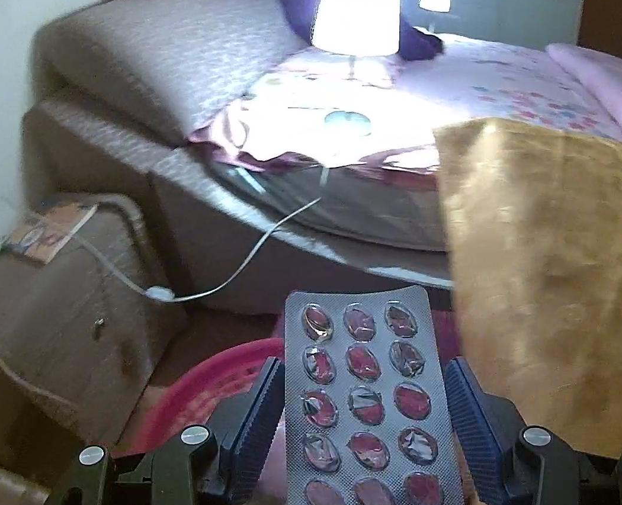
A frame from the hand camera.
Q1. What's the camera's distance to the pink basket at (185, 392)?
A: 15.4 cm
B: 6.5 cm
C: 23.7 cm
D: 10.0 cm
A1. C: 23.7 cm

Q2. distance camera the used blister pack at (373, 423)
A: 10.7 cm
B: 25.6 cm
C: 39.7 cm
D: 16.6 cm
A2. A: 10.7 cm

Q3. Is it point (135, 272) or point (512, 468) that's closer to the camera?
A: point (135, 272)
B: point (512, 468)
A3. B: point (512, 468)

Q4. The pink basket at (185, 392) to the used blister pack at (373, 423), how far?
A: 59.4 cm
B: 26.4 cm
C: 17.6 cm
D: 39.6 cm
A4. C: 17.6 cm

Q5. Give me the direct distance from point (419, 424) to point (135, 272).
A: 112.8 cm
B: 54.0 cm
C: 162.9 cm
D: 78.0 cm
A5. D: 78.0 cm

